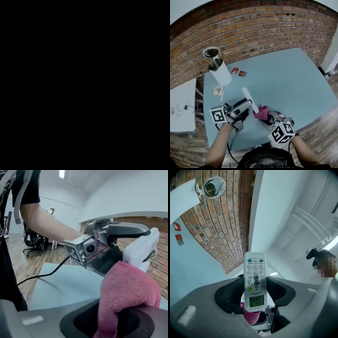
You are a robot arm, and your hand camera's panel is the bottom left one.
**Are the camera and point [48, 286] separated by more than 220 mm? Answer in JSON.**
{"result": true}

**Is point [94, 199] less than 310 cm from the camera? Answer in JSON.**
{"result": true}

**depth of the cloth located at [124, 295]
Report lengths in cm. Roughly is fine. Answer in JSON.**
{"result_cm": 6}

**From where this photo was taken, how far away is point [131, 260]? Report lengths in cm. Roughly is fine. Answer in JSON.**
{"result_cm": 7}

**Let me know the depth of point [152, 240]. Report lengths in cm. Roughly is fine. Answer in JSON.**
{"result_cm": 8}

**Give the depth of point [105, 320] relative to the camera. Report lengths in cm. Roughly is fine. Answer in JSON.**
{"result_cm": 6}

